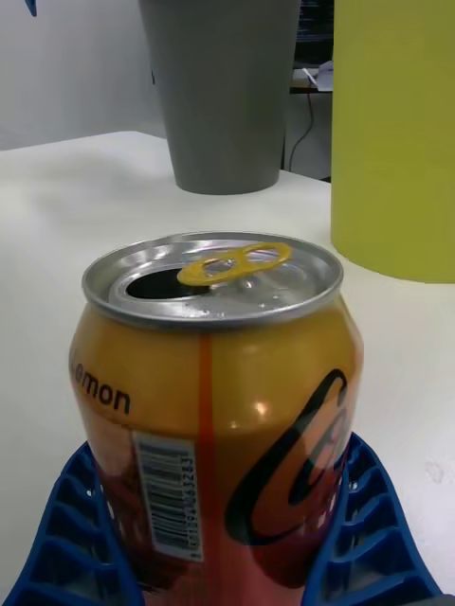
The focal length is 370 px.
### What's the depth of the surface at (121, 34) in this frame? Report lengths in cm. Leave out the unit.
147.9

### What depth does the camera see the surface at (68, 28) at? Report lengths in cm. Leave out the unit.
135.7

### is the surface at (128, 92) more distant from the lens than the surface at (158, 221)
yes

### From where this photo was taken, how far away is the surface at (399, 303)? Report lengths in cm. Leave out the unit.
29.2

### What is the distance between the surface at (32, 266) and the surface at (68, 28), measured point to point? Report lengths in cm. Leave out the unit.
144.5

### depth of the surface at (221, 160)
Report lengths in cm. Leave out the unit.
49.9

